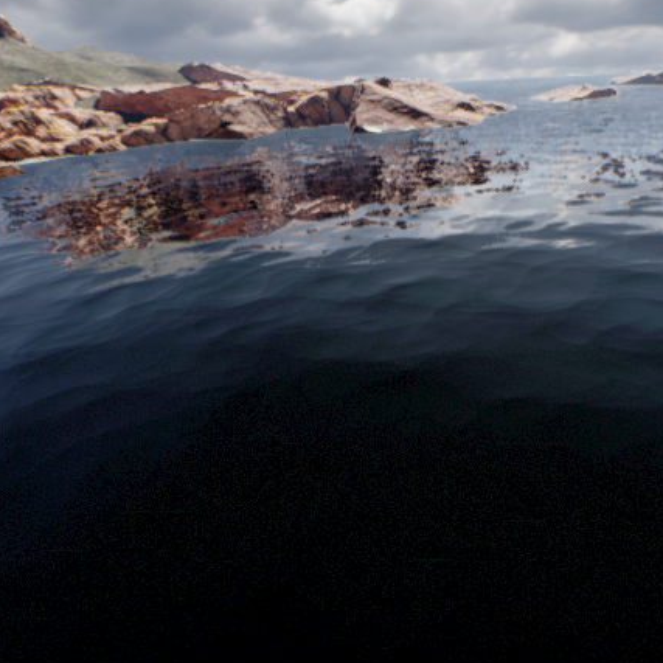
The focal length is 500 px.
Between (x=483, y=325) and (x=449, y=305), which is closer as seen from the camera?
(x=483, y=325)

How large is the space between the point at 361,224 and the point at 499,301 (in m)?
21.2

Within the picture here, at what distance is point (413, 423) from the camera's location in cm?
1980

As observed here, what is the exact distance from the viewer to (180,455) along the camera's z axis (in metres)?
19.9

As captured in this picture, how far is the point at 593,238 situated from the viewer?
1473 inches

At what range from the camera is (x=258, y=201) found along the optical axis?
197 feet

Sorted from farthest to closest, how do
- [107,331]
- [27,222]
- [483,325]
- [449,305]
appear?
1. [27,222]
2. [107,331]
3. [449,305]
4. [483,325]

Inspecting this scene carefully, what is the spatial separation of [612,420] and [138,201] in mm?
61893

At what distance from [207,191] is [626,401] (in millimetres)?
59815

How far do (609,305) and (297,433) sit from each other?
63.9ft

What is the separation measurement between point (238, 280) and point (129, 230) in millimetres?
21554

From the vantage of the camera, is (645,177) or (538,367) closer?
(538,367)

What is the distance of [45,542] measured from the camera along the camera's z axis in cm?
1693

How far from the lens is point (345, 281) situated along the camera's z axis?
34.5 meters

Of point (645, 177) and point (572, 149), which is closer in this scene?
point (645, 177)

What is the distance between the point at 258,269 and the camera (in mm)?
38570

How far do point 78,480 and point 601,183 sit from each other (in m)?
56.4

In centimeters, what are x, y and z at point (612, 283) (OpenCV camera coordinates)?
(1775, -307, 2957)

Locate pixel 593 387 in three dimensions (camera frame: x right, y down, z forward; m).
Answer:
(11.41, 2.42, 20.30)

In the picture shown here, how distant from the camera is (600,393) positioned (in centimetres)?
1985

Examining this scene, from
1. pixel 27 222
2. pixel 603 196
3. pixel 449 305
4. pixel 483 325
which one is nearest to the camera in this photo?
pixel 483 325

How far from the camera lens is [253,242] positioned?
44833 millimetres

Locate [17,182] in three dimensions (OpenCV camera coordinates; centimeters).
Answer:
(-4937, -2361, 8728)
